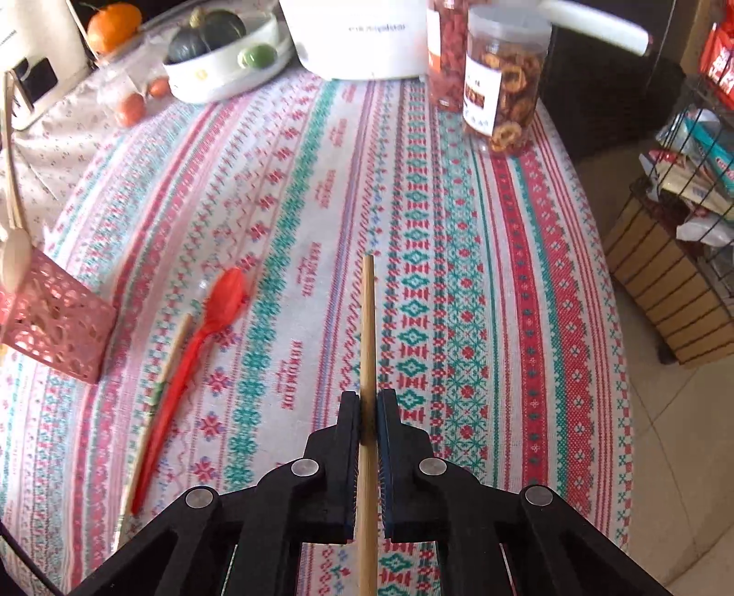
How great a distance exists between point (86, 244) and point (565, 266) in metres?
0.442

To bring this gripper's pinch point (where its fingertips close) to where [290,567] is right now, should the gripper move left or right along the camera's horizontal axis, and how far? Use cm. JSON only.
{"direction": "left", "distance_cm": 1.7}

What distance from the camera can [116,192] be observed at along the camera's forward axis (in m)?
0.292

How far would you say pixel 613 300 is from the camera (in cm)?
18.8

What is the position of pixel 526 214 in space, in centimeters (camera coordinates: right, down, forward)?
(11.5, -6.8, 22.1)

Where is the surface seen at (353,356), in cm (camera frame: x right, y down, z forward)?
(-0.9, 2.8, 19.3)

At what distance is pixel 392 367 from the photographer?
187 mm

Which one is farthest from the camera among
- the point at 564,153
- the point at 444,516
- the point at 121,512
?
the point at 564,153

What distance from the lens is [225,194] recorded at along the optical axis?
26.2 centimetres

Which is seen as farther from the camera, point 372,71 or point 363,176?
point 372,71

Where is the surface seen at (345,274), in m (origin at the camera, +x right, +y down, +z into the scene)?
(-0.015, -0.021, 0.217)

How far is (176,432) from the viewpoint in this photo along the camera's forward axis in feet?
0.597

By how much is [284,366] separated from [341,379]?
36 mm

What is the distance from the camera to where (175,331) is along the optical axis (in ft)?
0.699

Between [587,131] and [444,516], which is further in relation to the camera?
[587,131]

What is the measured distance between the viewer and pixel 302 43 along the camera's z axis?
0.284m

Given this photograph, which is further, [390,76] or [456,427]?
[390,76]

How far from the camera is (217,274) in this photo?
9.02 inches

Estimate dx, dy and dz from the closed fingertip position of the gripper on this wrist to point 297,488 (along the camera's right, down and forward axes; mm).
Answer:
(-18, 7, -57)

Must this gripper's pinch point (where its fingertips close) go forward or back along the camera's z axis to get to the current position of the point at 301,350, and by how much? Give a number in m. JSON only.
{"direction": "forward", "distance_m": 0.069}

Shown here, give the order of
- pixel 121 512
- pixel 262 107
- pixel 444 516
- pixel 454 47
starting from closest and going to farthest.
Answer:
pixel 444 516
pixel 121 512
pixel 454 47
pixel 262 107

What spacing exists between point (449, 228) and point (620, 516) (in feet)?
0.720

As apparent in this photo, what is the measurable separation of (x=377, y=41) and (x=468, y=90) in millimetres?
118

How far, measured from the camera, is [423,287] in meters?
0.205

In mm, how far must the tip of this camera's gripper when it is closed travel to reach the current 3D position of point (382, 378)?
56

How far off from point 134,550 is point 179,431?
0.160 metres

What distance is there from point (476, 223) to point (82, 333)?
0.305 m
